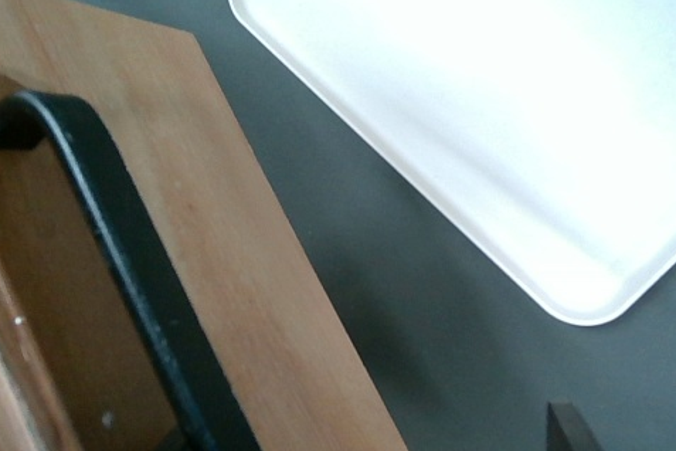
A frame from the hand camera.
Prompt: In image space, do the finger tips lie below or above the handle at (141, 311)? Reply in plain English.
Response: In the image, the finger tips are below the handle at (141, 311).

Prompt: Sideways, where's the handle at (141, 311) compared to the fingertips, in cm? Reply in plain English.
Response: The lateral move that lines the hand up with the handle at (141, 311) is 5.1 cm to the left.

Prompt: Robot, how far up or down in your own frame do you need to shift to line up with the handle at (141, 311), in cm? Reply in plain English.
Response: On the wrist cam picture, the handle at (141, 311) is away from where the fingers aim, vertically, by 3.8 cm up.

